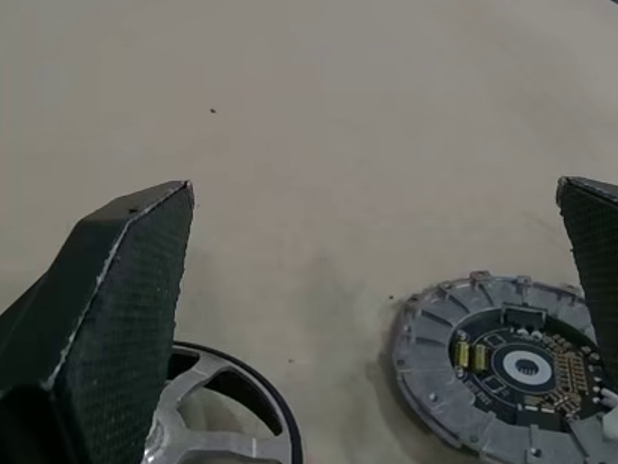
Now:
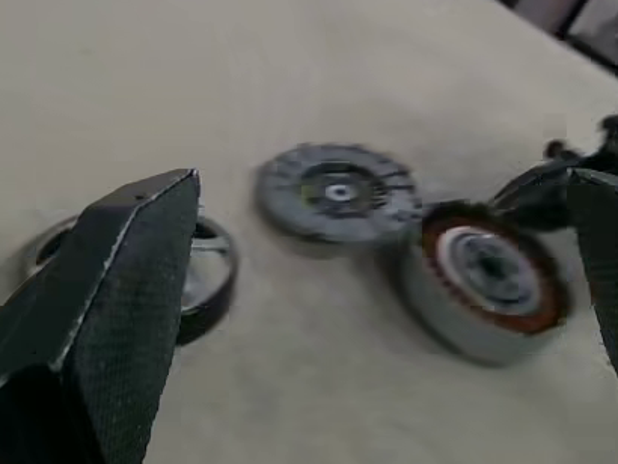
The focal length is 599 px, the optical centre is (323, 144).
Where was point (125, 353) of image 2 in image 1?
on the gripper
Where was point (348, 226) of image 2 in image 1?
[531, 444]
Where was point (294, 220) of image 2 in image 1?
[437, 408]
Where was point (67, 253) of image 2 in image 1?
on the gripper
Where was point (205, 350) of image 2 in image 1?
out of view
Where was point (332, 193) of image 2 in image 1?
[512, 366]
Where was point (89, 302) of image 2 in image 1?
on the gripper
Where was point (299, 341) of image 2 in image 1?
out of view
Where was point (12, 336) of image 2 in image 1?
on the gripper
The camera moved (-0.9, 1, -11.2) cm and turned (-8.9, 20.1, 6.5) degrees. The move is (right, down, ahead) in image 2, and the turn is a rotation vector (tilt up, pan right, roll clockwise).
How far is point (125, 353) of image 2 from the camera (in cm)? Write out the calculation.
Match in image 1: it moves with the camera, so can't triangulate
Depth: about 7.1 cm
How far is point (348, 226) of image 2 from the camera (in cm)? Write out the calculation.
Match in image 1: (531, 444)
Lens distortion: small
Corrected for the turn = (531, 444) rotated by (8.9, -20.1, -6.5) degrees = (331, 310)
Disparity in y = 310 - 226 = 84 px
Pixels from centre = 310 - 144 = 166 px
Depth = (focal length * move down - pixels from centre * move ahead) / disparity = (599 * 1 - 166 * (-11.2)) / 84 = (599 - (-1859.2)) / 84 = 2458.2 / 84 = 29.3 cm
